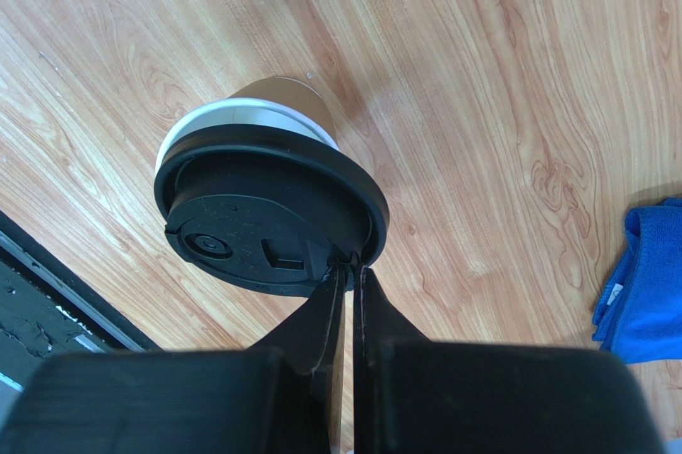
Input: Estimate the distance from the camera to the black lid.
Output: Approximately 12.9 cm.
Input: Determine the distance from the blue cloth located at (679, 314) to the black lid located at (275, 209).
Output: About 34.1 cm.
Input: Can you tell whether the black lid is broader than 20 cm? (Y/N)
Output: N.
